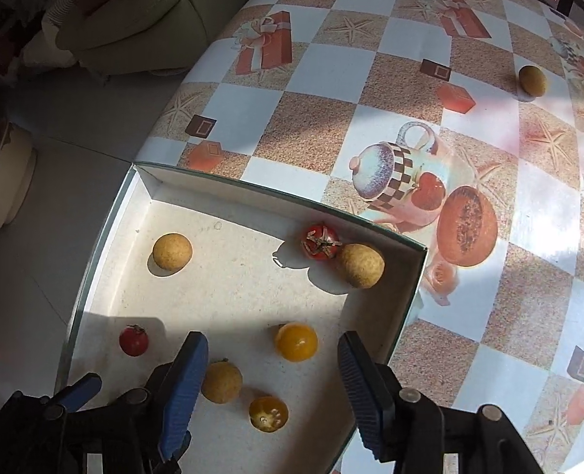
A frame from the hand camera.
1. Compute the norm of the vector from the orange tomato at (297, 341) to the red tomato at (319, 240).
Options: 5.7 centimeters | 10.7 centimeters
5.7 centimeters
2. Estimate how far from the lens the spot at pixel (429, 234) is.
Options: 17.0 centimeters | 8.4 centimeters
17.0 centimeters
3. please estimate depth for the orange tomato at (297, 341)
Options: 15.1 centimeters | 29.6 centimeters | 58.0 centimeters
15.1 centimeters
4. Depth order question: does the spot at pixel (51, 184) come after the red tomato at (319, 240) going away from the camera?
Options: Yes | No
Yes
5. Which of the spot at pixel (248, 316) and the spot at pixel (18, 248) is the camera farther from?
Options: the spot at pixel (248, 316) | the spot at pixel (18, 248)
the spot at pixel (18, 248)
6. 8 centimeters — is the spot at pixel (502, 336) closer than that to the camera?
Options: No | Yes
No
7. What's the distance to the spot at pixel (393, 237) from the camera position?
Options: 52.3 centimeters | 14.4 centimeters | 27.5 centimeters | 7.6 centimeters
14.4 centimeters
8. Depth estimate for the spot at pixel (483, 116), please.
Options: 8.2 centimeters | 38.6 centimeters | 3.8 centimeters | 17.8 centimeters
17.8 centimeters
